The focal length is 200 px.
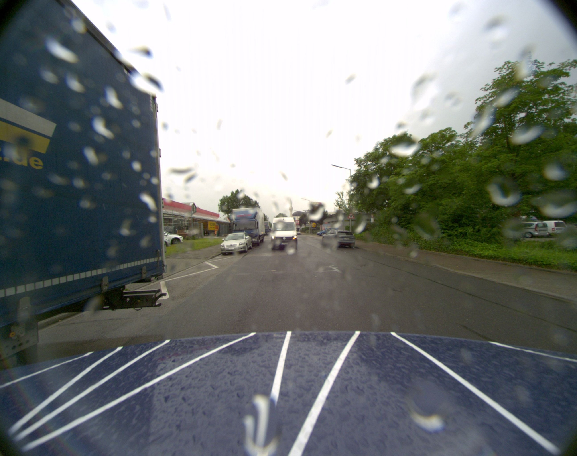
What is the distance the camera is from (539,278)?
21.0 feet

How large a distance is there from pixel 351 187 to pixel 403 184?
7907mm

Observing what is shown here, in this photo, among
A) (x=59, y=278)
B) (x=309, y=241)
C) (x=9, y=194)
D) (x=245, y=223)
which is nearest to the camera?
(x=9, y=194)

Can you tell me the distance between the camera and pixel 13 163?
1.47 metres

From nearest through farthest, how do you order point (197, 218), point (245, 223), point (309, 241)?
point (245, 223) < point (309, 241) < point (197, 218)

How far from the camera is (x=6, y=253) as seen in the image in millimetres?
1401

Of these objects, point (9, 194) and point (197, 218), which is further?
point (197, 218)

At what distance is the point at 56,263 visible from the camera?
1.70 metres

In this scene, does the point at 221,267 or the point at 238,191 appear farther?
the point at 238,191

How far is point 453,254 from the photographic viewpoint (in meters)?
10.3

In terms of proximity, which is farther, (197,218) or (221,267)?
(197,218)

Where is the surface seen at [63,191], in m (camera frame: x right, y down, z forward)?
(-1.98, -0.34, 1.78)

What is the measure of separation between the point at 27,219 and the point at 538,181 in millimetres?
14877

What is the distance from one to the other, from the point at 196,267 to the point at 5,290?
906 cm

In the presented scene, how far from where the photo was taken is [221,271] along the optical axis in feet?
27.5

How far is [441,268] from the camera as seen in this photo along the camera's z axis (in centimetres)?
834

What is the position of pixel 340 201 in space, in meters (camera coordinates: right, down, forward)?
(10.74, -6.09, 42.93)

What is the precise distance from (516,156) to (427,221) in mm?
4850

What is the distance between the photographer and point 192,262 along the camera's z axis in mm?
11323

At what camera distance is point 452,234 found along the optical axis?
35.1 feet

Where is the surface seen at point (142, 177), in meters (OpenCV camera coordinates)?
(-2.01, -0.72, 2.77)

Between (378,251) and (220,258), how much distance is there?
1066 centimetres

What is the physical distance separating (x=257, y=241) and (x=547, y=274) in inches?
648
